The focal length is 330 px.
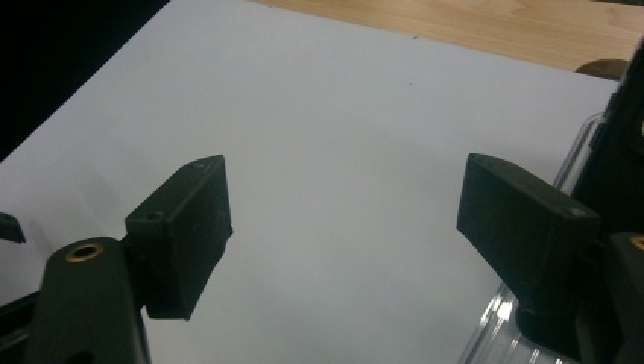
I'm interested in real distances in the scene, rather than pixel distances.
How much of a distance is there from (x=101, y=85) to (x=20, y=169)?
144 mm

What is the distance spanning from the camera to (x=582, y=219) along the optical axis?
68 millimetres

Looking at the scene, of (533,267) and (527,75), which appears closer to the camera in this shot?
(533,267)

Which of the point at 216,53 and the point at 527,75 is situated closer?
the point at 527,75

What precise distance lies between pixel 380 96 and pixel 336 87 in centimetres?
4.6

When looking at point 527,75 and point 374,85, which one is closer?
point 527,75

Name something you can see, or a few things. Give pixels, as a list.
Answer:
- clear plastic tray [494, 325]

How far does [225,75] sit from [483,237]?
1.140ft

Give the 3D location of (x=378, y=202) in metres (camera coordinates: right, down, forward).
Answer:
(0.042, 0.015, 0.241)

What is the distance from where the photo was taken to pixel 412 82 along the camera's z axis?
0.283 m

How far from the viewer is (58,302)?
55 millimetres

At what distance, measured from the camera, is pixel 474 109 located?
25.0 cm

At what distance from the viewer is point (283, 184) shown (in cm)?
27.6

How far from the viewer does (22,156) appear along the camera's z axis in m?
0.429

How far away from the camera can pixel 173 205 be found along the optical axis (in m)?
0.073

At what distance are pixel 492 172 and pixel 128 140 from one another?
393 mm

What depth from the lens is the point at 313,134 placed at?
11.47 inches

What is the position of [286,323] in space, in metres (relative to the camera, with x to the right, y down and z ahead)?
(-0.023, 0.095, 0.220)
